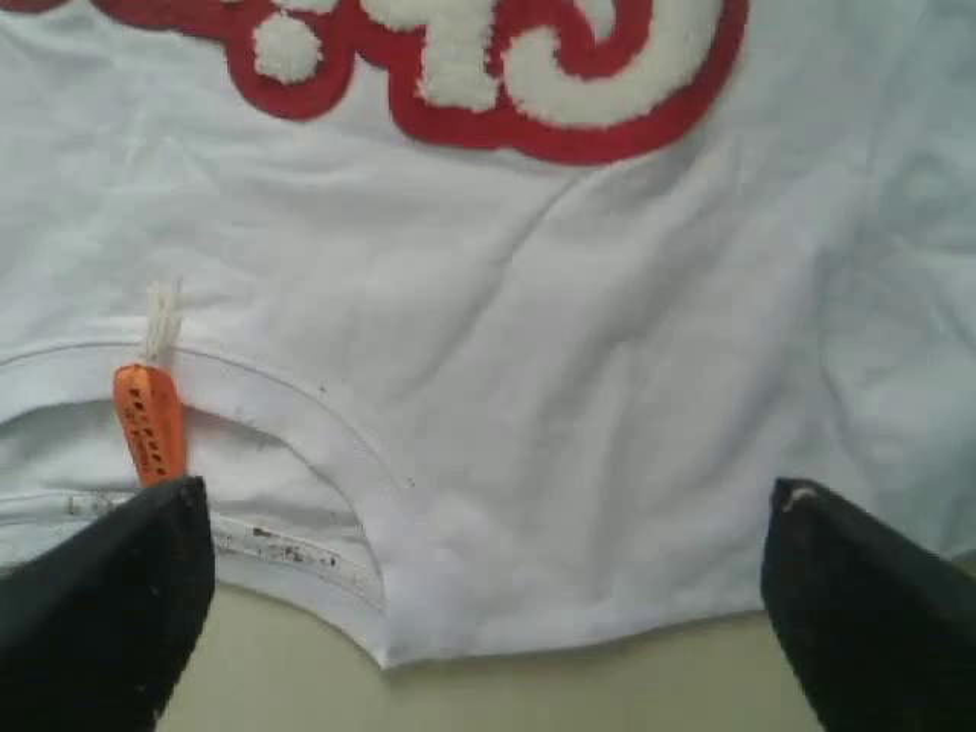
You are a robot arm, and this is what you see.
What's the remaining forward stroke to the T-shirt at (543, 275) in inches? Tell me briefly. 4.6 inches or so.
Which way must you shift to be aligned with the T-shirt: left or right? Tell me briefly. The T-shirt? right.
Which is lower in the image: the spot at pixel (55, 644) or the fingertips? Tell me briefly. The spot at pixel (55, 644) is lower in the image.
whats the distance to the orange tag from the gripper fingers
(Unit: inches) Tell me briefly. approx 5.8 inches
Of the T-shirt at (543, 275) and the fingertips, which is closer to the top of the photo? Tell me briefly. The T-shirt at (543, 275) is closer to the top edge than the fingertips.
